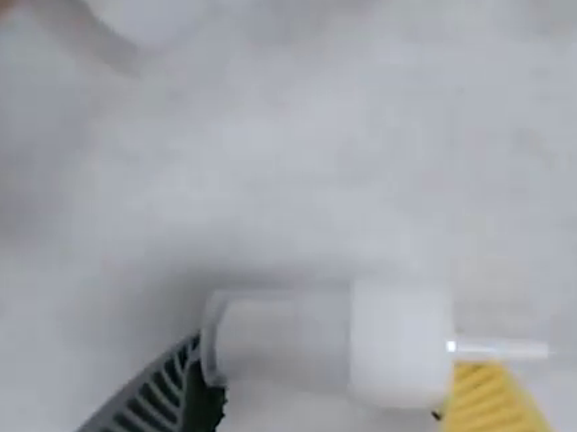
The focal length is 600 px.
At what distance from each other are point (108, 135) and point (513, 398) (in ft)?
0.273

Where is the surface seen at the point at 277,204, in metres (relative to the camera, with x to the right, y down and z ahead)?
(-0.002, -0.002, 0.112)

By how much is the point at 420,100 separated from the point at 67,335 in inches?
3.45

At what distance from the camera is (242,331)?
0.358 ft

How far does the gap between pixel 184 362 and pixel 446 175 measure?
0.061 meters

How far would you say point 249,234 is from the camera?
0.378ft

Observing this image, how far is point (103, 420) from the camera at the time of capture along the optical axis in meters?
0.096

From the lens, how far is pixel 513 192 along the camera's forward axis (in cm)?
11.1

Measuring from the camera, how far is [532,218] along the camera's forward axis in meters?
0.114

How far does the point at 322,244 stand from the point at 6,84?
0.204 ft

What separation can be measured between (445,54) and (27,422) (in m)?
0.124

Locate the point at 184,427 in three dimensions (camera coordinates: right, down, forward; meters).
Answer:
(-0.017, 0.036, 0.100)

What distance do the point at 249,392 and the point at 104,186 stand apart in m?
0.059

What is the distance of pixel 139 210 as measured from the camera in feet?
0.371

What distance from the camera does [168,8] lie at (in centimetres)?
9.8

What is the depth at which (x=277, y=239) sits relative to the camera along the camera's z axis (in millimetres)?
116

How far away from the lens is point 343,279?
0.400 ft

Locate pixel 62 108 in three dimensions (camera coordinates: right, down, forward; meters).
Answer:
(-0.039, -0.018, 0.105)
